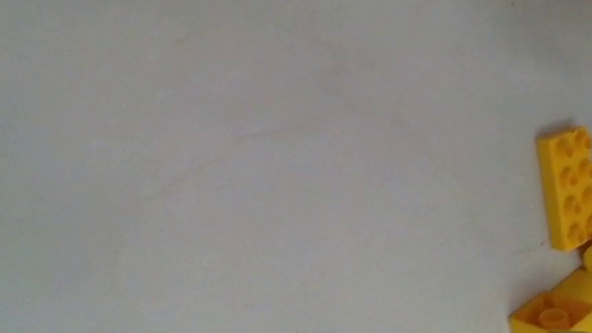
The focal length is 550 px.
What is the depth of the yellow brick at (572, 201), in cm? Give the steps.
Real size: about 6.4 cm
Edges: (563, 132), (579, 246)
Apparent size = sqrt((579 - 563)^2 + (246 - 132)^2) = 115 px
Depth = focal length * real size / apparent size = 550 * 6.4 / 115 = 30.6 cm
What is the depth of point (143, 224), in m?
0.201
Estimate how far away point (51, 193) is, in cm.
18.6
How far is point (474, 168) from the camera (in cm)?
27.3
